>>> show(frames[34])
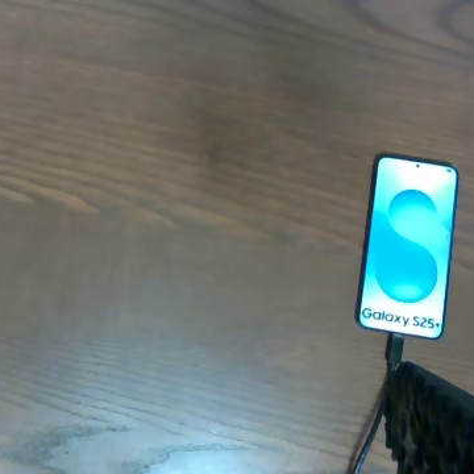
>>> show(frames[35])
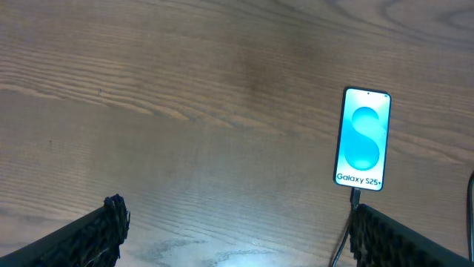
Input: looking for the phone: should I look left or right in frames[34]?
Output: right
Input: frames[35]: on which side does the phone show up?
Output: right
